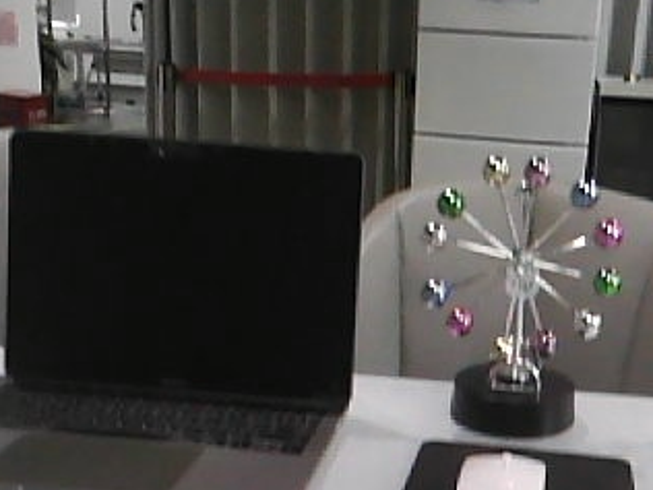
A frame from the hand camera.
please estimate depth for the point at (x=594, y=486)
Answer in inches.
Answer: Maybe 27.5 inches.
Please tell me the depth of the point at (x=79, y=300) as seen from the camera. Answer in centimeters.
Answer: Its depth is about 88.7 centimeters.
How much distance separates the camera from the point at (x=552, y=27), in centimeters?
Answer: 306.9 centimeters or so.
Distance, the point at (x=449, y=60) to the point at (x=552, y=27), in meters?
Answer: Best guess: 0.333 meters.
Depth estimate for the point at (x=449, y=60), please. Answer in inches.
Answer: Somewhere near 125.7 inches.
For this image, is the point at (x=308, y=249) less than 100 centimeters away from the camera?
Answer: Yes.
